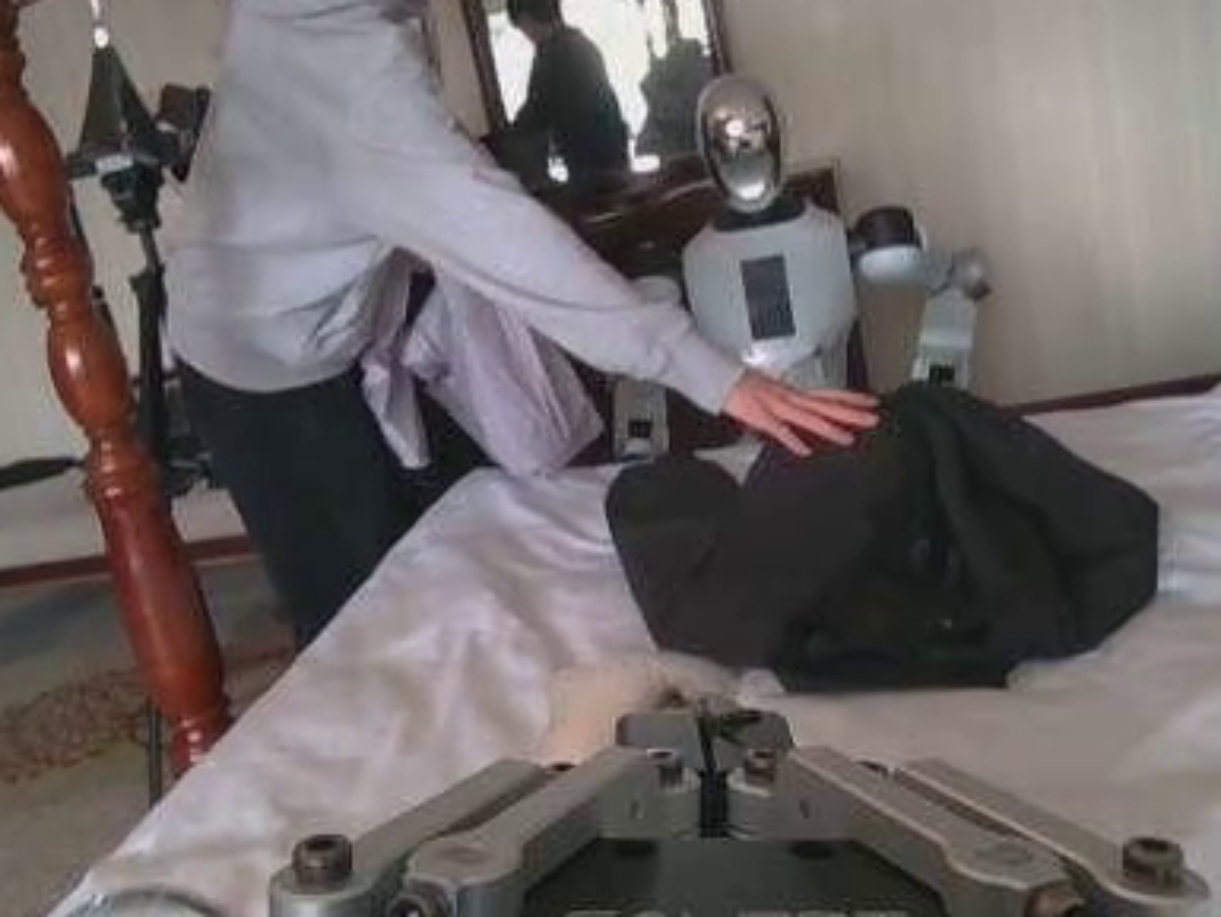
Question: In the real world, how long is the garment at (946, 550)?
Answer: about 454 millimeters

